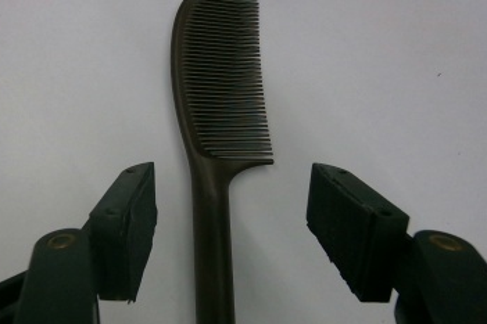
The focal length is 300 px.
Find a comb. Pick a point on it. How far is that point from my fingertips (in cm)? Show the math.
Where the fingertips would meet: at (230, 183), depth: about 11.2 cm
Comb: at (222, 104), depth: about 16.6 cm
Forward = object depth - fingertip depth = 16.6 - 11.2 = 5.4 cm
Right of the fingertips: about 0.0 cm
Down from the fingertips: about -4.0 cm
Total distance = sqrt(forward^2 + right^2 + down^2) = sqrt(5.4^2 + 0.0^2 + (-4.0)^2) = 6.7 cm
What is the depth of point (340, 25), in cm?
18.7
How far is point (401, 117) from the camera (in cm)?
18.4
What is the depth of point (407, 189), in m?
0.178
